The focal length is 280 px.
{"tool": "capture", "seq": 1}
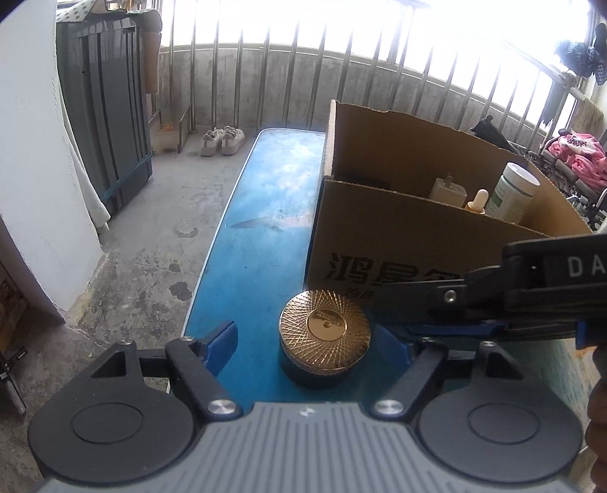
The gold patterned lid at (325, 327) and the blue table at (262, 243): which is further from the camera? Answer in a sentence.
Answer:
The farther one is the blue table.
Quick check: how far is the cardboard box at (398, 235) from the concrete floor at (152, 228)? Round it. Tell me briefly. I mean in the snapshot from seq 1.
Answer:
Just about 37 inches.
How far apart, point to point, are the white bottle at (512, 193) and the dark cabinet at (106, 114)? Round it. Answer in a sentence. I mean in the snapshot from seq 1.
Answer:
I'd say 44 inches.
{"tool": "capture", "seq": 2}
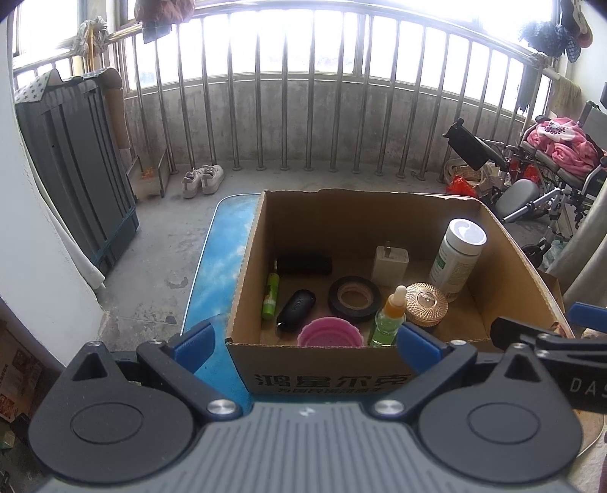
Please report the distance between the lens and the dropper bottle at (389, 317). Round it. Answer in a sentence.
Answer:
I'd estimate 10 inches.
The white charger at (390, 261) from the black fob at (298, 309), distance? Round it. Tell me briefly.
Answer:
5 inches
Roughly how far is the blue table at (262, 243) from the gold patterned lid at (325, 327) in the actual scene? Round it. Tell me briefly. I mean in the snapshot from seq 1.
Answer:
Looks like 5 inches.
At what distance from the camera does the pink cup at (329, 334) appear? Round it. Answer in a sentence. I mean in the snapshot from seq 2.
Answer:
I'd estimate 11 inches.
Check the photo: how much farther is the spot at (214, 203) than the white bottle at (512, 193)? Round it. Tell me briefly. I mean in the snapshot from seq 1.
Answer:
by 31 inches
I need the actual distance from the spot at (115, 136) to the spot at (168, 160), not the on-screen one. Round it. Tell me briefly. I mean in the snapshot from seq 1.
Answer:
17 inches or so.
